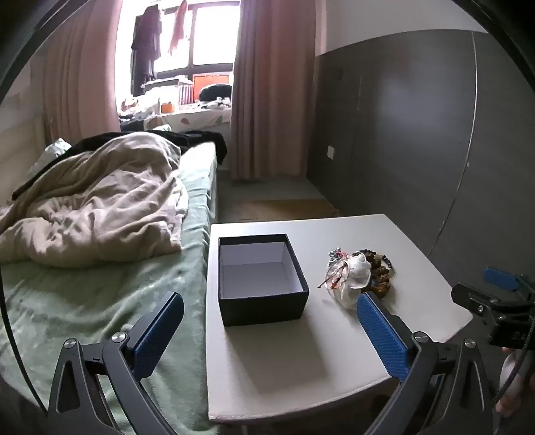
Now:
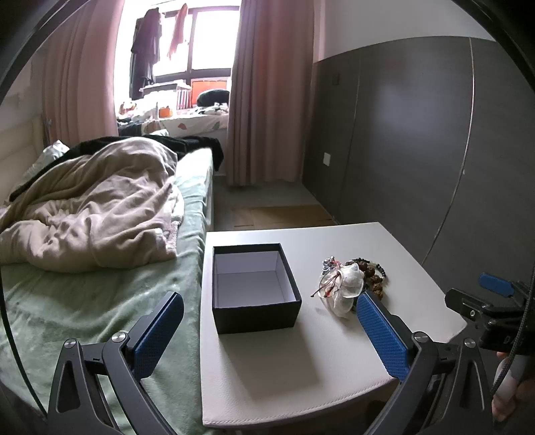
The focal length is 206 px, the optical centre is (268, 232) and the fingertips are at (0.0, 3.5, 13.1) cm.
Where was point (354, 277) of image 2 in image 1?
[361, 268]
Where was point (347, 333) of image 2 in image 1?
[354, 325]
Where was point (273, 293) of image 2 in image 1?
[279, 284]
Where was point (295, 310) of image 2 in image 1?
[302, 301]
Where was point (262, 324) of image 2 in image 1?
[269, 315]
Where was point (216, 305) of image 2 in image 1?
[222, 296]
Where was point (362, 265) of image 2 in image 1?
[369, 256]
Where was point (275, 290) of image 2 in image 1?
[281, 281]
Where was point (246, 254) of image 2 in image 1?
[252, 245]
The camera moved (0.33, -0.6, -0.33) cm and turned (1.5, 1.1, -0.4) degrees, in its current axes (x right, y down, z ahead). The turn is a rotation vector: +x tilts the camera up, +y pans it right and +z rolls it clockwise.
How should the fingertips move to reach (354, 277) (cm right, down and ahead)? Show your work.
Same point in image 1: (361, 268)
Lens distortion: small
Corrected for the turn = (361, 268) rotated by (-1.5, -1.1, 0.4) degrees = (356, 274)
Disparity in y = 274 - 277 = -3 px, too small to triangulate
Depth by eye: about 27.2 cm
Right of the camera: about 12.2 cm
Down from the camera: about 6.5 cm
Offset = (right, down, depth) - fingertips = (12.2, 6.5, 27.2) - (0.0, 3.5, 13.1) = (12.2, 3.0, 14.1) cm
Would the fingertips close on that exact spot? no
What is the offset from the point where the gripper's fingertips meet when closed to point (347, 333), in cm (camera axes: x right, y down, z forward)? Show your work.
Same point in image 1: (354, 325)
Lens distortion: too large to triangulate
Depth by eye: about 24.5 cm
Right of the camera: about 10.9 cm
Down from the camera: about 13.8 cm
Offset = (right, down, depth) - fingertips = (10.9, 13.8, 24.5) - (0.0, 3.5, 13.1) = (10.9, 10.3, 11.4) cm
Would the fingertips close on that exact spot? no
